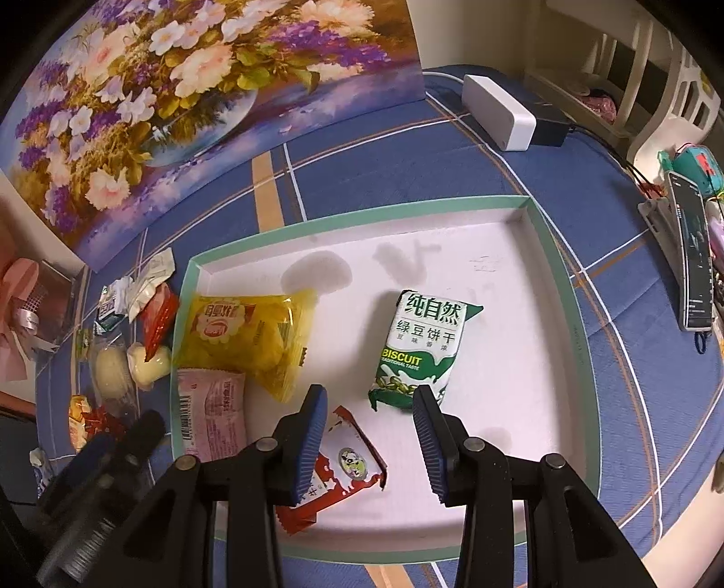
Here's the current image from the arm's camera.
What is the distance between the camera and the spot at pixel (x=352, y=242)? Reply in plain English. The spot at pixel (x=352, y=242) has a depth from the camera of 21.3cm.
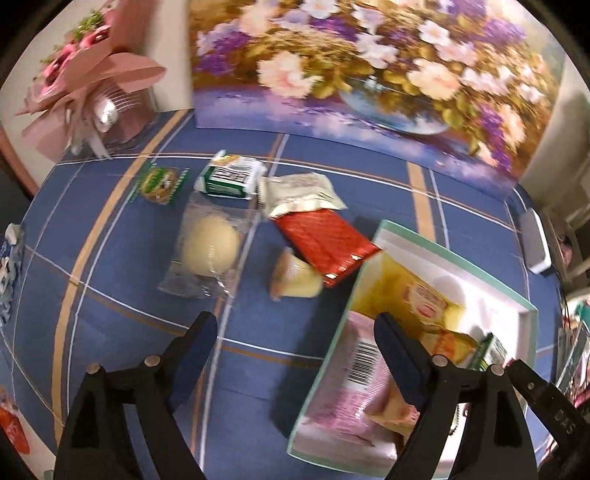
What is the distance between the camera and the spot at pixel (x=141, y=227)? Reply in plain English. The spot at pixel (x=141, y=227) has a depth from the camera of 23.3cm.
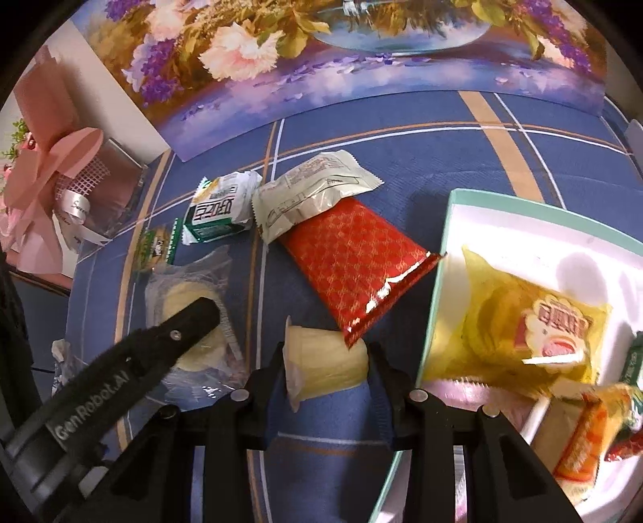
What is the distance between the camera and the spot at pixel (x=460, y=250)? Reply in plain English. The spot at pixel (x=460, y=250) has a depth from the camera of 10.9cm.
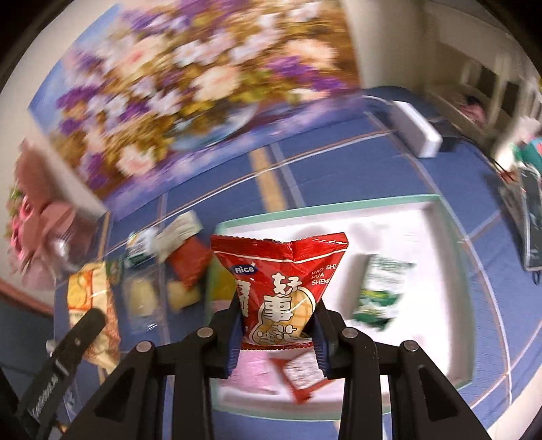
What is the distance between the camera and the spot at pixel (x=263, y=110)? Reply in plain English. The spot at pixel (x=263, y=110) has a depth from the camera of 29.8cm.
